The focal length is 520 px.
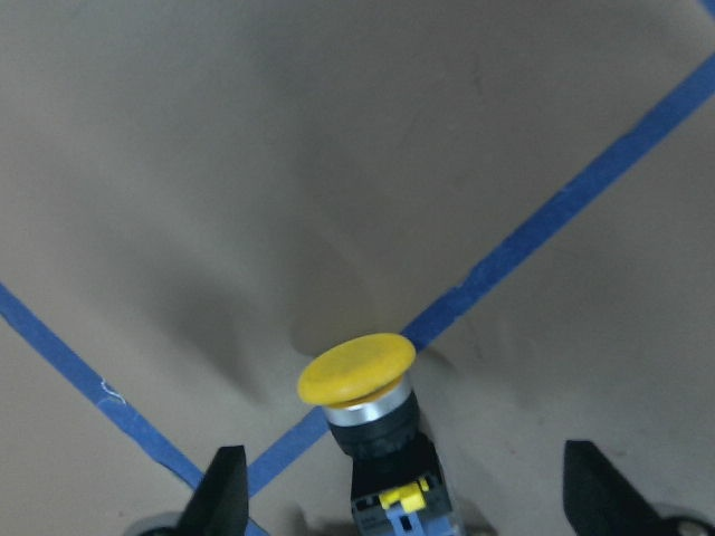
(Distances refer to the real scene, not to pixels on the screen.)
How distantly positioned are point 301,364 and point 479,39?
12.3 centimetres

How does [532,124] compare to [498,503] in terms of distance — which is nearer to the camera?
[532,124]

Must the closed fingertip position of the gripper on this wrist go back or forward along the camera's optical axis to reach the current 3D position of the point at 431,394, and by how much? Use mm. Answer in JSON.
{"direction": "forward", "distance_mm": 25}

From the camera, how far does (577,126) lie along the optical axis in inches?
6.60

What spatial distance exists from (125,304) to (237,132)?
72mm

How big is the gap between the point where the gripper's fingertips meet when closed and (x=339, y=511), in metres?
0.05

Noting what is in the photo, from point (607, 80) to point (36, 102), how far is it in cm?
18.5

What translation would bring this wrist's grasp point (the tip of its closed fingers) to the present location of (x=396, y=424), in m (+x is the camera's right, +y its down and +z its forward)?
(-0.002, -0.011, -0.005)

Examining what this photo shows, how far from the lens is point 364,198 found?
0.17 metres

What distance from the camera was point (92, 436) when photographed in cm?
19.1

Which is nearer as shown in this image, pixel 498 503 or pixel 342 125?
pixel 342 125

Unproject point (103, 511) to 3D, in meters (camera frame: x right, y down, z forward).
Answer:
(-0.098, 0.092, 0.197)

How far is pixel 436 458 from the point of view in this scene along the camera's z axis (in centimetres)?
16.4

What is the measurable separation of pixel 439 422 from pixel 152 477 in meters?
0.11

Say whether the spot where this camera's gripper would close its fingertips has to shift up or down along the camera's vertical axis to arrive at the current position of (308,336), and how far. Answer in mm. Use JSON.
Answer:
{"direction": "up", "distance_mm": 34}

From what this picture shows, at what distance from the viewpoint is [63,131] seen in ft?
0.56

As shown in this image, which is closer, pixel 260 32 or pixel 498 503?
pixel 260 32

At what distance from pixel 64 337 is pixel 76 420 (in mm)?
32

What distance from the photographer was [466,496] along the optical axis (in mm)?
192

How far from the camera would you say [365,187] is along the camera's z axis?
17.3 cm

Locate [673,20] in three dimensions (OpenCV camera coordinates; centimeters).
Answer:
(9.8, -7.8, 16.1)

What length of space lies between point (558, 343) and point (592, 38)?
0.10m

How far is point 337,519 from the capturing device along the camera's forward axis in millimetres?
195

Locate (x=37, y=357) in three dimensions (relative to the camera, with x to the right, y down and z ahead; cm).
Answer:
(-11.6, 3.2, 18.6)

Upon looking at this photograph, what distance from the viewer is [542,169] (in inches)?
6.71
